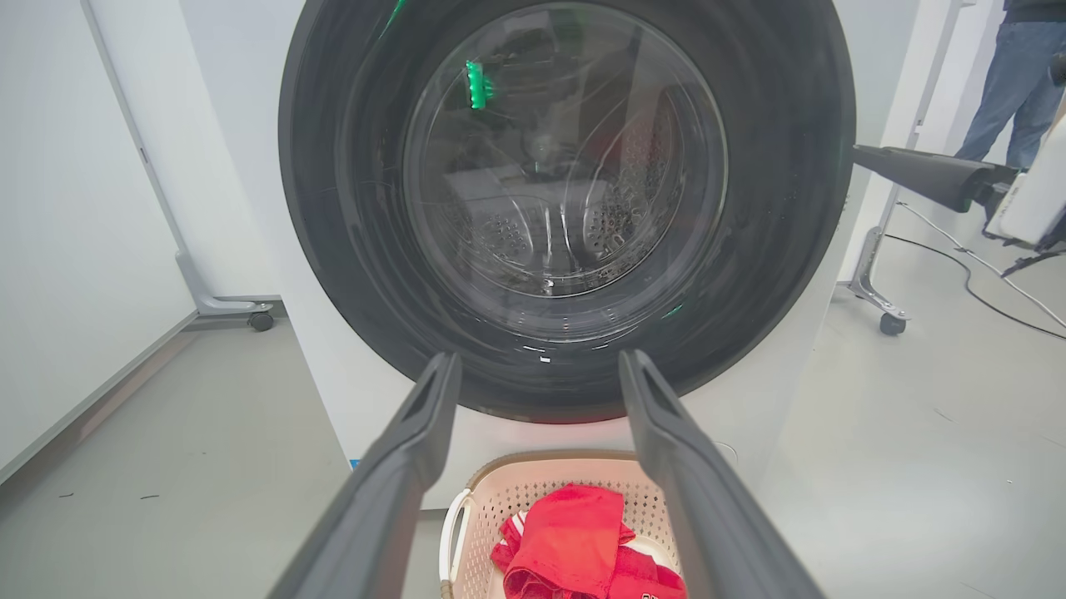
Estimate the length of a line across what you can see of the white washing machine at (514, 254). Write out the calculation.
Real size ≈ 56.1 cm
Edges: (272, 254), (841, 254)
Apparent size = 841 - 272 = 569 px
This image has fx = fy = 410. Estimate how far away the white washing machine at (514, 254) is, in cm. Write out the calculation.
Distance from the camera = focal length · real size / apparent size = 410 · 56.1 / 569 = 40.4 cm
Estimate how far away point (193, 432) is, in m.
0.760
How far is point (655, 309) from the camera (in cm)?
42.0
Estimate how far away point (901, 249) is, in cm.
146.5
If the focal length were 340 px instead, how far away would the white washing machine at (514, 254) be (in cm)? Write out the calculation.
Distance from the camera = focal length · real size / apparent size = 340 · 56.1 / 569 = 33.5 cm
